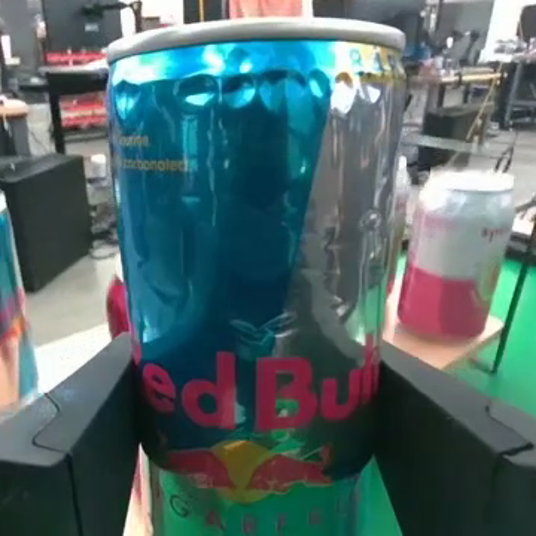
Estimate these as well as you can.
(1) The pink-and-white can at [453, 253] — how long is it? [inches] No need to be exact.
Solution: 5 inches.
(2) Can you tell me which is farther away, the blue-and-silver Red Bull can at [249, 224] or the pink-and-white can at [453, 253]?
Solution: The pink-and-white can.
